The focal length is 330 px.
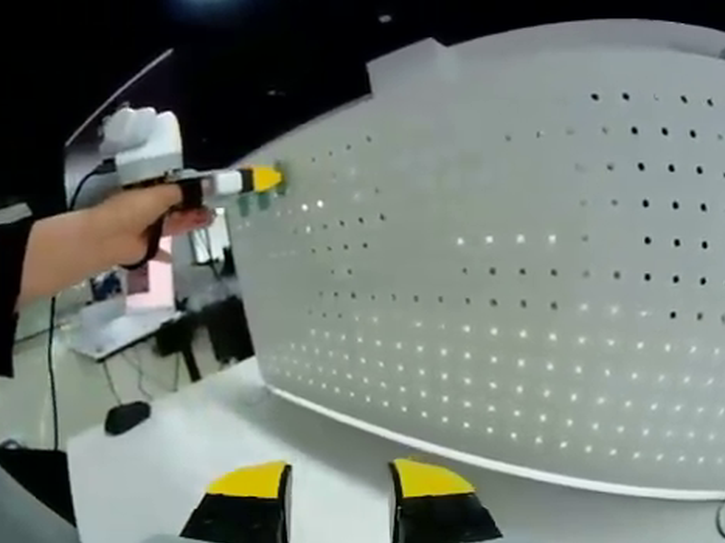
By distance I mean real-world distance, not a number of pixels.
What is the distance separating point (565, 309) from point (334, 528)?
271 millimetres

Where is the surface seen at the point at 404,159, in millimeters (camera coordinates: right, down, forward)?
(38, -100, 278)

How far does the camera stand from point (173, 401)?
0.51 meters

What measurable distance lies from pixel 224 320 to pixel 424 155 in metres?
2.73

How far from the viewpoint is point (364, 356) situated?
14.19 inches

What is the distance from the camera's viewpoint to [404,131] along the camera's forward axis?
0.27 metres

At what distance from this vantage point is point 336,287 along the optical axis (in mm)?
365

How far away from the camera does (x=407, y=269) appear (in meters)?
0.30

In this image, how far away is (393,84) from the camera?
266.4 centimetres

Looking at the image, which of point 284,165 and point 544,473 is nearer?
point 544,473

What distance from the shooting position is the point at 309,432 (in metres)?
0.39

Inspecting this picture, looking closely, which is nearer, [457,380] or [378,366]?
[457,380]

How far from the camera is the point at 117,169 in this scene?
22.6 cm

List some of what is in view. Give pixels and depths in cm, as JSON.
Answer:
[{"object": "white tabletop", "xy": [303, 438], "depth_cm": 37.9}, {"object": "pegboard", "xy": [551, 267], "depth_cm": 21.8}]

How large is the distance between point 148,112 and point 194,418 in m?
0.45

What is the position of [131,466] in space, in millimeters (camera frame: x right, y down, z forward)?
(-316, 260, 307)

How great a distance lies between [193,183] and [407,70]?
9.606ft

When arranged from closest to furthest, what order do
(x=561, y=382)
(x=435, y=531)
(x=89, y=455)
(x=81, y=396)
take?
(x=435, y=531) → (x=561, y=382) → (x=89, y=455) → (x=81, y=396)
